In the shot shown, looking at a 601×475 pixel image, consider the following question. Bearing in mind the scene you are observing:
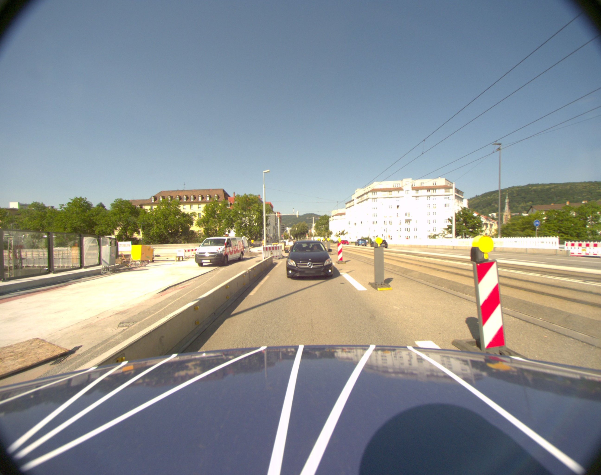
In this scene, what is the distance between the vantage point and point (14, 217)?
74.2 meters

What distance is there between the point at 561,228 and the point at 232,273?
2976 inches

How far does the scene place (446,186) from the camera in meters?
75.4

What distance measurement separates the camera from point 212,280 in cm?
908

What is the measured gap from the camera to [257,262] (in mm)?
15585

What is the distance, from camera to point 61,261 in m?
27.5

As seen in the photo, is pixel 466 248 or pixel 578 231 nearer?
pixel 466 248

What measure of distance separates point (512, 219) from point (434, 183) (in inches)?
1082

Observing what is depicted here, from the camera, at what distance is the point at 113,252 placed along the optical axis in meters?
11.5

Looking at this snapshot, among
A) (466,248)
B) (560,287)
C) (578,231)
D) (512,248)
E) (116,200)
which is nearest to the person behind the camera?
(560,287)

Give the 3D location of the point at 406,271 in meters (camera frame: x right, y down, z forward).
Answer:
(4.35, 1.30, 8.73)

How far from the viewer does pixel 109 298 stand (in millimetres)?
6662

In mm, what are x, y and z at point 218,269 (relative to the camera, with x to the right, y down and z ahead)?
(-5179, 1854, 13129)

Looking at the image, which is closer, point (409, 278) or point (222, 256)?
point (409, 278)

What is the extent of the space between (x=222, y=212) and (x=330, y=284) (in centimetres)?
6156

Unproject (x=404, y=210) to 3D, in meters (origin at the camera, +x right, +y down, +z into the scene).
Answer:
(37.94, -10.88, 77.89)

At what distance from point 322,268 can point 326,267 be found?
0.26 m

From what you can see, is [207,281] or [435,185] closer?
[207,281]

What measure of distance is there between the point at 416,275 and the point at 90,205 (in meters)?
99.4

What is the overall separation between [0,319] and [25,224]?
341ft

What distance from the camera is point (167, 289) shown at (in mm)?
8011

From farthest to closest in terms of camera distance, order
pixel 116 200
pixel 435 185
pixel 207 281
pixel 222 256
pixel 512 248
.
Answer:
1. pixel 435 185
2. pixel 116 200
3. pixel 512 248
4. pixel 222 256
5. pixel 207 281

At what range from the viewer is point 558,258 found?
49.6ft
